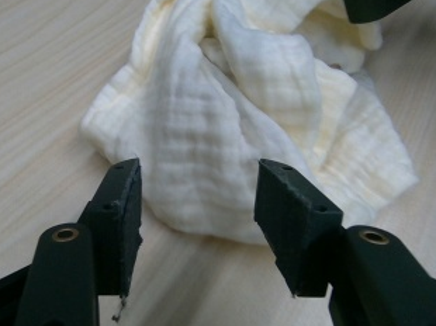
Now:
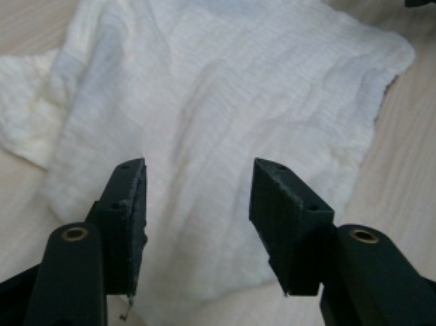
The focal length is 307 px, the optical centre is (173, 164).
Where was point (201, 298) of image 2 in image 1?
out of view
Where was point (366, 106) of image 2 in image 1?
out of view
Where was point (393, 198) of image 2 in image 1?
out of view
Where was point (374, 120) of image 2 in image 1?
out of view
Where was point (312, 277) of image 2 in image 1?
on the gripper
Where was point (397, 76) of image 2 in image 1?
out of view
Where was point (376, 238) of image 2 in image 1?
on the gripper
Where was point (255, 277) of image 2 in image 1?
out of view
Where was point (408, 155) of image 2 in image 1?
out of view
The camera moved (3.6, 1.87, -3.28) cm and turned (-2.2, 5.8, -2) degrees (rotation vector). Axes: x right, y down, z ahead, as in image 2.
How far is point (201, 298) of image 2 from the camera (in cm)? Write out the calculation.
In image 1: out of view, so can't triangulate
Depth ~ 14.3 cm
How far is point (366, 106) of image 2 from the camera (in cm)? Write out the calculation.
In image 1: out of view, so can't triangulate
Depth ~ 21.9 cm
